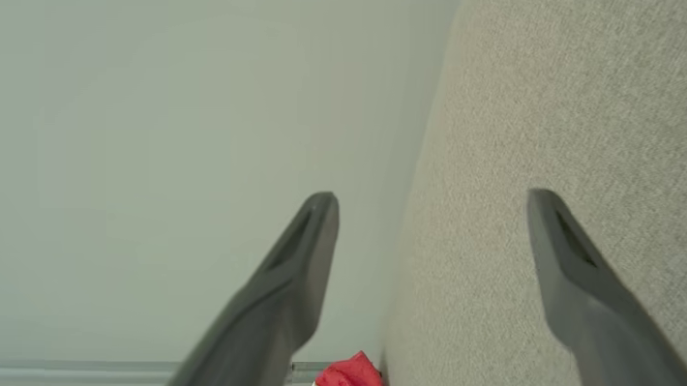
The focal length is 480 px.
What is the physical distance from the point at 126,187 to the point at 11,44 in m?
0.28

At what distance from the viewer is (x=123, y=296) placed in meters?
1.05

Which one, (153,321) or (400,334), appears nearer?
(400,334)

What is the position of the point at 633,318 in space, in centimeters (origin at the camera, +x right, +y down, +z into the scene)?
(4.4, 2.0, 6.9)

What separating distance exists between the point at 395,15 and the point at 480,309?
0.57 metres

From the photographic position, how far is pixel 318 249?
0.09m

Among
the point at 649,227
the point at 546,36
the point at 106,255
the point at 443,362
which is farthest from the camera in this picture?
the point at 106,255

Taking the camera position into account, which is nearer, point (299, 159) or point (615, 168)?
point (615, 168)

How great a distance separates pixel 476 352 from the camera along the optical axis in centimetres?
30.4

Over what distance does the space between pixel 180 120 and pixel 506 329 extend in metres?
0.70

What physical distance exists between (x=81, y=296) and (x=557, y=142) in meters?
1.06

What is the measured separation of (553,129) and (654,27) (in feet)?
0.23

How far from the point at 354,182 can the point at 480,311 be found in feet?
2.11

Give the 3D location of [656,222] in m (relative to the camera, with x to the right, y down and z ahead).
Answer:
(0.113, 0.011, 0.159)

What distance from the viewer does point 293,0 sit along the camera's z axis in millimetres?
727

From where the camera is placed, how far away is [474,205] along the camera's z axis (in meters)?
0.32

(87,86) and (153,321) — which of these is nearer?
(87,86)

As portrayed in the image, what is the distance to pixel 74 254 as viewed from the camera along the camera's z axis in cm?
97.9

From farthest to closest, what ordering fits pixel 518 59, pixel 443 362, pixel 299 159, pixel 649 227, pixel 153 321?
pixel 153 321 > pixel 299 159 > pixel 443 362 > pixel 518 59 > pixel 649 227

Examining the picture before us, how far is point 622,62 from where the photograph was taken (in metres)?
0.18

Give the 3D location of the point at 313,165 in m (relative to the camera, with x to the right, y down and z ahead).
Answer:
(-0.052, -0.051, 0.904)

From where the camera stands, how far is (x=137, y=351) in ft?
3.83

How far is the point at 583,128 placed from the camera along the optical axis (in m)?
0.20
